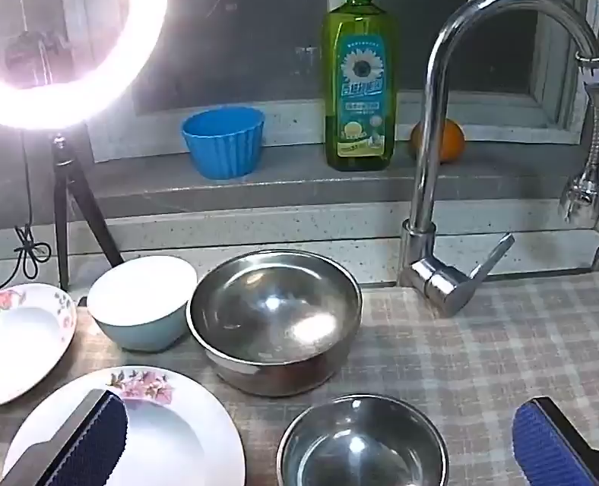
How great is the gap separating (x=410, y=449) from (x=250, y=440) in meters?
0.128

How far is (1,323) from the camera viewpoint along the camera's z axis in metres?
0.451

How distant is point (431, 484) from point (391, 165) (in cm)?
43.6

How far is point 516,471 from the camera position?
1.006 feet

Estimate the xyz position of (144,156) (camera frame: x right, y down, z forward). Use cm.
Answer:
(-23.8, -13.5, 68.7)

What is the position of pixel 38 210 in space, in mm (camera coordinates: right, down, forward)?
(-378, -50, 604)

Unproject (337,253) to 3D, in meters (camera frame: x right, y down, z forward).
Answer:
(0.048, 0.013, 0.605)

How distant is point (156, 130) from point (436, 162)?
436mm

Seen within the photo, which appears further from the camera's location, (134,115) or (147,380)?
(134,115)

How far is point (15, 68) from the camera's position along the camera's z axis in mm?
408

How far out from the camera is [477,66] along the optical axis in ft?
2.205

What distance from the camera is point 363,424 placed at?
31.6 centimetres

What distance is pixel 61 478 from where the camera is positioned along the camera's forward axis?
75mm

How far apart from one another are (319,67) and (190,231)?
0.978ft

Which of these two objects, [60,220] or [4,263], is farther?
[4,263]

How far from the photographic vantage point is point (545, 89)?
2.231ft

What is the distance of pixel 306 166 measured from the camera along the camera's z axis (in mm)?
626

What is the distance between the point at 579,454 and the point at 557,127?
0.739 meters

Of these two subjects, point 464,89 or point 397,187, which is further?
point 464,89

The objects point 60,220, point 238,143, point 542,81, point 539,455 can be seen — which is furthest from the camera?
point 542,81

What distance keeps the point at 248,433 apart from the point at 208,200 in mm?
335

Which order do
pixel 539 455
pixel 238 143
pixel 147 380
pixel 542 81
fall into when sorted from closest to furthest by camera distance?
pixel 539 455 < pixel 147 380 < pixel 238 143 < pixel 542 81

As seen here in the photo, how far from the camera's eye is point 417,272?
464 millimetres
